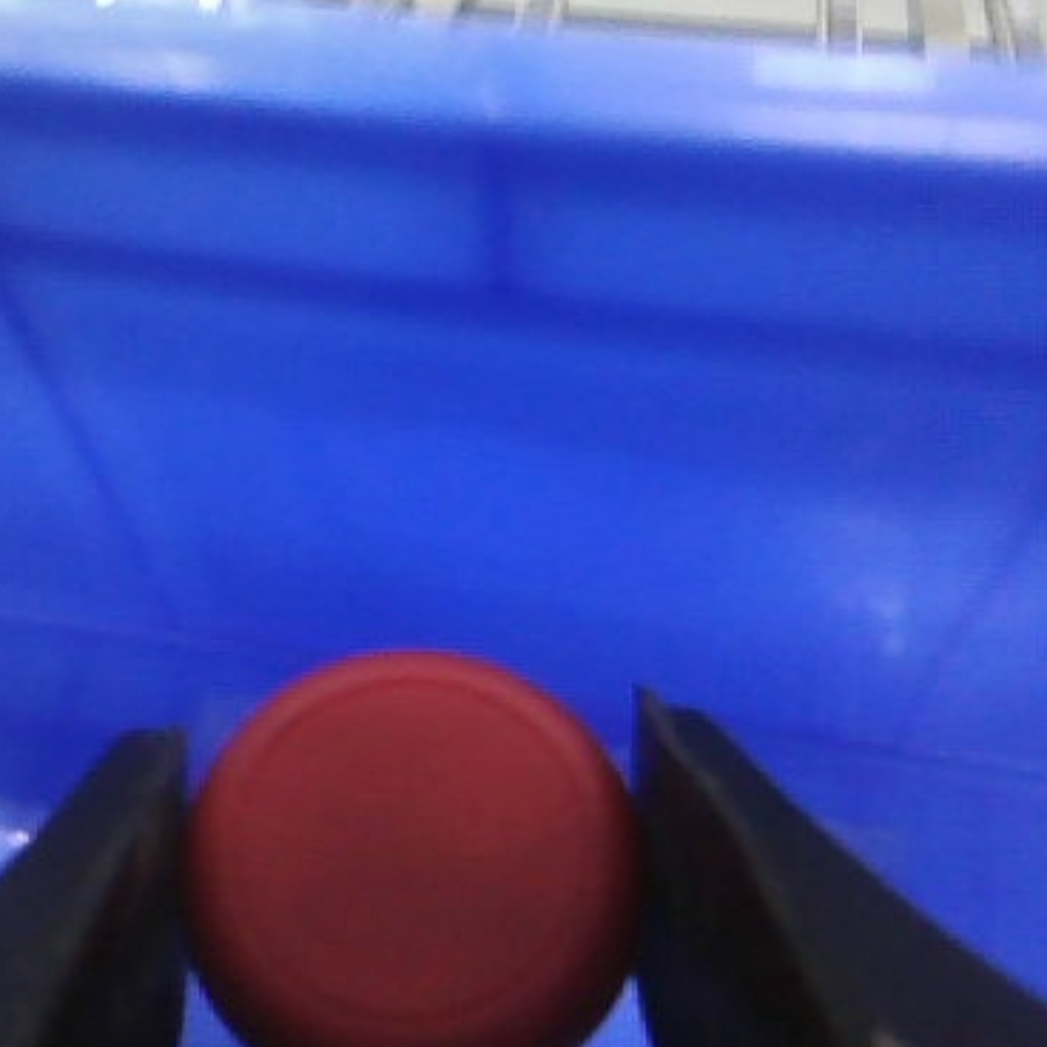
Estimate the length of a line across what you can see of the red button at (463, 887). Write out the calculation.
Actual size ≈ 3.4 cm
Edge pixels: (186, 887), (635, 887)
Apparent size = 635 − 186 = 449 px
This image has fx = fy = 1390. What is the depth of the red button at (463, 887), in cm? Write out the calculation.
Distance from the camera = focal length × actual size ÷ apparent size = 1390 × 3.4 ÷ 449 = 10.5 cm
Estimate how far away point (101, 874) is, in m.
0.089
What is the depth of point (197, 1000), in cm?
19.0
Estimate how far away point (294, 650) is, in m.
0.257
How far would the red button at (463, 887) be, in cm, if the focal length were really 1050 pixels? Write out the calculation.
Distance from the camera = focal length × actual size ÷ apparent size = 1050 × 3.4 ÷ 449 = 8.0 cm
